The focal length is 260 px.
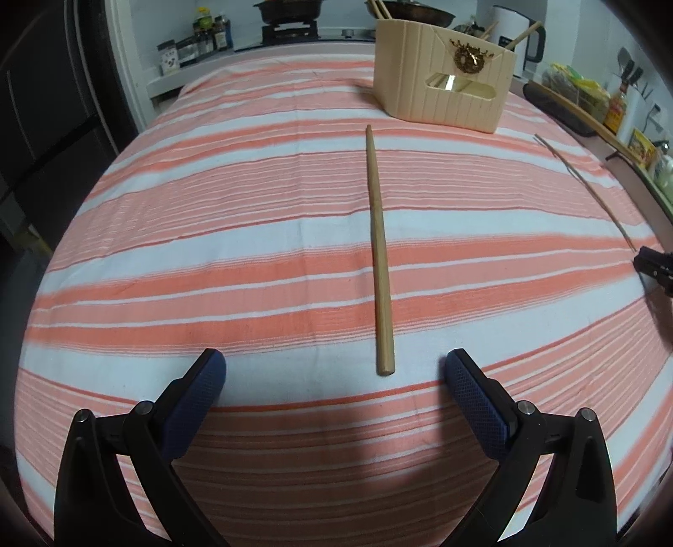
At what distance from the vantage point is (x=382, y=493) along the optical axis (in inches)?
2.99

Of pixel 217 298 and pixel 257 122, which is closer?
pixel 217 298

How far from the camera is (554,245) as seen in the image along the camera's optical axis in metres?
0.148

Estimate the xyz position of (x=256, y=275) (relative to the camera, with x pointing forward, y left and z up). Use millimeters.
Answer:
(135, 42, 2)

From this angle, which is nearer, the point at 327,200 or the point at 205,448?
the point at 205,448

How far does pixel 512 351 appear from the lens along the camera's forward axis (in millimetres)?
107

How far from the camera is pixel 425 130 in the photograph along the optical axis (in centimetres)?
23.5

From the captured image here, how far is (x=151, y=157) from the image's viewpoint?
22.6cm

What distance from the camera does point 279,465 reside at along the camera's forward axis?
0.083 meters

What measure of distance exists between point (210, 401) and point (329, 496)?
0.202 ft

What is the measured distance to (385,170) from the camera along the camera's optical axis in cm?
18.8

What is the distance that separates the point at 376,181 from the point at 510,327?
0.133 m

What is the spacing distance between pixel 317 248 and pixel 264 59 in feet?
1.970

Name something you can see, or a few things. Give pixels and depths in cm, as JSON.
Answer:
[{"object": "beige utensil holder", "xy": [441, 79], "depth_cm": 20.4}]

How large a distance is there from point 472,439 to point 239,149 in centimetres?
27.6

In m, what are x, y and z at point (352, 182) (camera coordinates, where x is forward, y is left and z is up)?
(0.178, -0.013, 0.069)

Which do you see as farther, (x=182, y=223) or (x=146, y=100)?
(x=146, y=100)

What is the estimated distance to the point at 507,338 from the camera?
112mm
